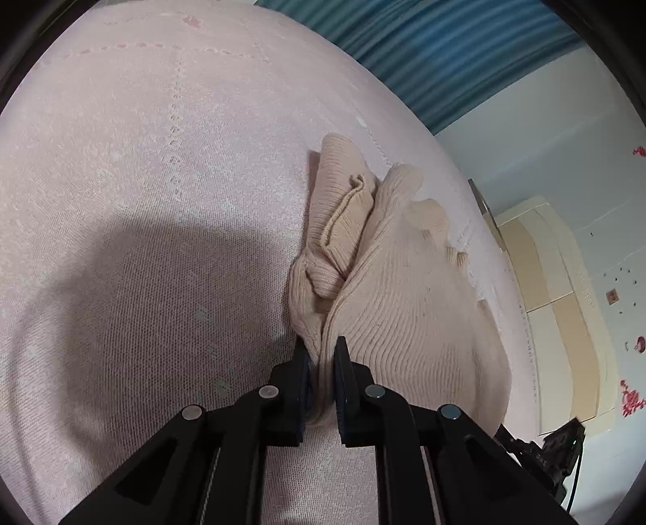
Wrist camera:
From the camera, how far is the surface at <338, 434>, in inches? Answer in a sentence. From where the picture was taken, the surface at <338, 434> is about 4.7 inches away.
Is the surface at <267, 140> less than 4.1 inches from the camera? no
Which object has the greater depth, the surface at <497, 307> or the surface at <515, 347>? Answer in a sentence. Ranking the surface at <497, 307> and the surface at <515, 347> by depth, the farther comes out as the surface at <515, 347>.
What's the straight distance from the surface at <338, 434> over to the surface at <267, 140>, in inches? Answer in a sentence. The real-world distance between the surface at <338, 434> and the surface at <267, 140> is approximately 8.5 inches.
